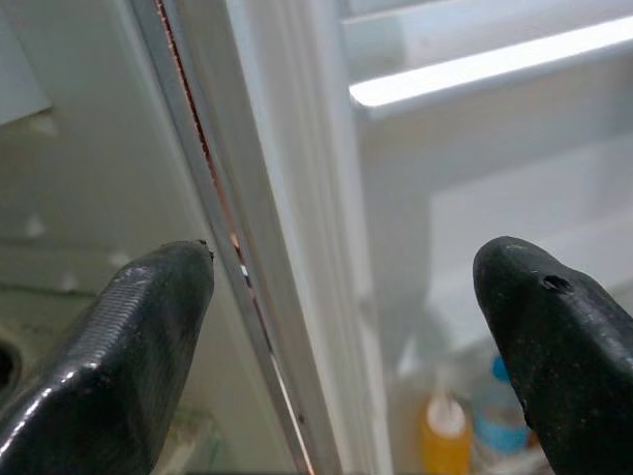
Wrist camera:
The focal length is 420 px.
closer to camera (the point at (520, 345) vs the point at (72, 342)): point at (72, 342)
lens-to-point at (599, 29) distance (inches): 9
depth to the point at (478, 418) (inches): 18
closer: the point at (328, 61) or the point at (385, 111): point at (328, 61)
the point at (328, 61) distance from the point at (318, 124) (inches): 1
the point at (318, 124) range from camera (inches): 7
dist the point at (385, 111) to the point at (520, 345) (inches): 6
